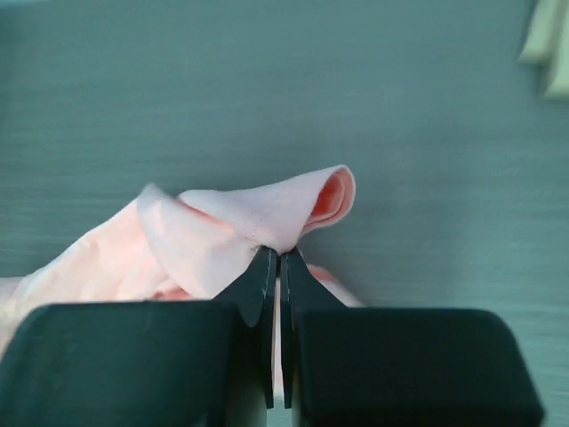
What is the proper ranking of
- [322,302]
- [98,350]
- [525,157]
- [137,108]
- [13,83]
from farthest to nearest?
[13,83], [137,108], [525,157], [322,302], [98,350]

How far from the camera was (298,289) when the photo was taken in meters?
0.094

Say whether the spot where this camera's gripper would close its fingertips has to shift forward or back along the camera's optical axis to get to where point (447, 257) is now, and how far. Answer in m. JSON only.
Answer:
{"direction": "forward", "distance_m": 0.154}

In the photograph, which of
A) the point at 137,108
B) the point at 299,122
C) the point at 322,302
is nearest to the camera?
the point at 322,302

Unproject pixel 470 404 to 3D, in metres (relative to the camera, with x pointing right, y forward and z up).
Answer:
(0.016, 0.029, -0.016)

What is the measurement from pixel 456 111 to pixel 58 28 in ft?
1.706

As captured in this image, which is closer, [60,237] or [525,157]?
[525,157]

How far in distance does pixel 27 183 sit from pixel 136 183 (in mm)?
177

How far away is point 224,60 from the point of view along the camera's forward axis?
39.0 cm

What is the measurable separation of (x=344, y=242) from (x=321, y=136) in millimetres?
107

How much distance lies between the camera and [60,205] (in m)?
0.439

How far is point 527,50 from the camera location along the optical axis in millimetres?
300

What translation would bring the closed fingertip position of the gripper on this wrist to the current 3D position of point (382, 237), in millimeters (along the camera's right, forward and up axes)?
(92, 172, -4)

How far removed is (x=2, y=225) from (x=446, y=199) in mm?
550

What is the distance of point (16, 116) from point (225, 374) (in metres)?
0.596

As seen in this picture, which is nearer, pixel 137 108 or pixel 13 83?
pixel 137 108

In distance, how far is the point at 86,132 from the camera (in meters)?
0.438

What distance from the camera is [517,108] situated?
0.984 ft

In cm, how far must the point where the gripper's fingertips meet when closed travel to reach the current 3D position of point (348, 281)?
19.3

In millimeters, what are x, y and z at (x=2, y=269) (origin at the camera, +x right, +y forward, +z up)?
(-377, 458, -76)

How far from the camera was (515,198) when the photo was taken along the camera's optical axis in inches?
11.54

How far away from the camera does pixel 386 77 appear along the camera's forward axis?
33.6 centimetres

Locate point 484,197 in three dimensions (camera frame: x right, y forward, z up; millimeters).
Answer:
(172, 300, 14)

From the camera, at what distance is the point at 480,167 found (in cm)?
30.3

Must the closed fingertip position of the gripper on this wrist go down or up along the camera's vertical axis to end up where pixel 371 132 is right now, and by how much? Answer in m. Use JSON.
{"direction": "up", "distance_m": 0.096}

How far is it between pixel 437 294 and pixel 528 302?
0.069m

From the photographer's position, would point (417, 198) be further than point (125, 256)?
No
